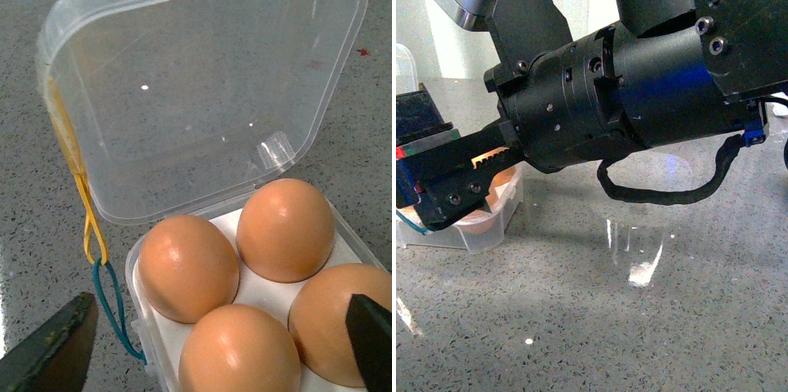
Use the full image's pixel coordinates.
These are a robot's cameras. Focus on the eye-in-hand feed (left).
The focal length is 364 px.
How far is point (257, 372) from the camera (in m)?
0.11
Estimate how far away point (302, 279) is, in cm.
15.1
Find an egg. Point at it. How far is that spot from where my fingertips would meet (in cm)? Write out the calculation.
Where the fingertips would meet: pixel (214, 304), depth ~ 10.0 cm
Egg: pixel (239, 368), depth ~ 10.9 cm
Ahead = object depth - fingertip depth = 10.9 - 10.0 = 0.9 cm
Right of the fingertips ~ 0.8 cm
Down from the fingertips ~ 2.1 cm
Distance = sqrt(ahead**2 + right**2 + down**2) = sqrt(0.9**2 + 0.8**2 + 2.1**2) = 2.4 cm
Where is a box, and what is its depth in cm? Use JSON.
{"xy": [263, 290], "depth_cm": 15.2}
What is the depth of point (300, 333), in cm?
13.0
